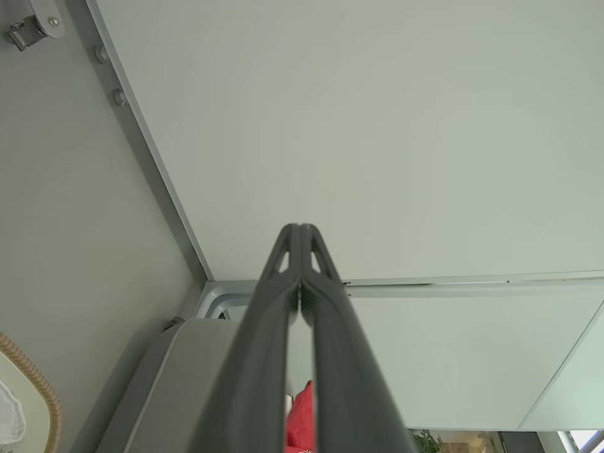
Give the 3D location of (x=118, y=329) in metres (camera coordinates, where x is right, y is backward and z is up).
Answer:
(-0.413, -0.657, -0.233)

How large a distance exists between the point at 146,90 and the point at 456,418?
1498 mm

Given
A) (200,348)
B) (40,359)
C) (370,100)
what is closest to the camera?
(40,359)

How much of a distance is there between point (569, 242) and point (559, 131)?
0.29 metres

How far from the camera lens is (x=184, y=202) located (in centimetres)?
79.3

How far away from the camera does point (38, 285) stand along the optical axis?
49.2 centimetres

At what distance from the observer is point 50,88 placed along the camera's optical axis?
566 mm

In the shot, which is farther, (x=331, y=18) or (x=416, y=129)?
(x=416, y=129)

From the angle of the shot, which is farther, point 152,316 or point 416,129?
point 152,316

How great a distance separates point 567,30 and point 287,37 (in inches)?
19.16

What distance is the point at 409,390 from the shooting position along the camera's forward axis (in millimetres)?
1097

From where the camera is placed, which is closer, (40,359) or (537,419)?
(40,359)

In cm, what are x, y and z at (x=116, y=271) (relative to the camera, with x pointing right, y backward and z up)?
(-42.6, -67.9, -10.3)

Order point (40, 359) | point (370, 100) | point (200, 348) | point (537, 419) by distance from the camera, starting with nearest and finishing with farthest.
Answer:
point (40, 359) < point (370, 100) < point (200, 348) < point (537, 419)

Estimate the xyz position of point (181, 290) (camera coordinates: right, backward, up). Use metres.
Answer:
(-0.373, -0.926, -0.200)

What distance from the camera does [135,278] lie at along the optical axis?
73.8 cm

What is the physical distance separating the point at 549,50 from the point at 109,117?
918 mm

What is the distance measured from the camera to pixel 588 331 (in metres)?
0.87

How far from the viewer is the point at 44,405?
34.6 centimetres

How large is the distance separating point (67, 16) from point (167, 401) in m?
0.83

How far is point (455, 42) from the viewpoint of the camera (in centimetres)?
55.8

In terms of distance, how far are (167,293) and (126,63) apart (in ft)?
1.91

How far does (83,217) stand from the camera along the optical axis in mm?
608
